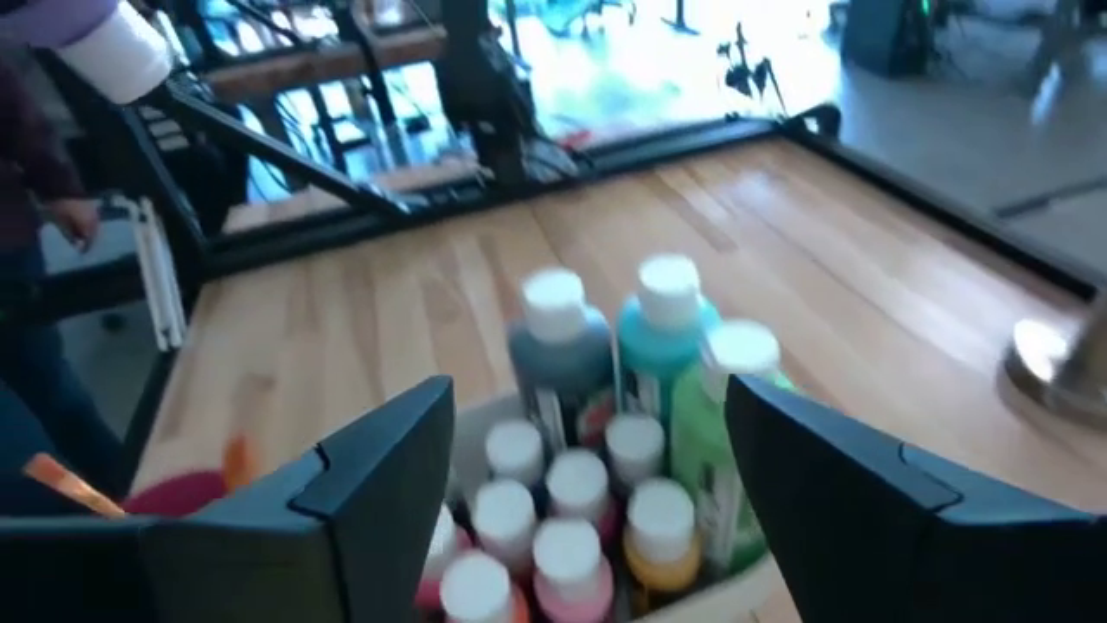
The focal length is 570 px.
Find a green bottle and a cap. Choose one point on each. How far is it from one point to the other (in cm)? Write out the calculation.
Green bottle: pixel (739, 352), depth ≈ 20.7 cm
Cap: pixel (663, 511), depth ≈ 23.2 cm
Gap in the image plane ≈ 7.1 cm
Depth gap = 23.2 − 20.7 = 2.5 cm
Distance = √(gap in the image plane² + depth gap²) = √(7.1² + 2.5²) = 7.5 cm
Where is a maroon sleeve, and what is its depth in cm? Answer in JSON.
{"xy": [28, 141], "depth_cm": 98.4}
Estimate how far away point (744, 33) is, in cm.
260.5
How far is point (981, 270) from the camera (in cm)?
47.8
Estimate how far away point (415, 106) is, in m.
2.651
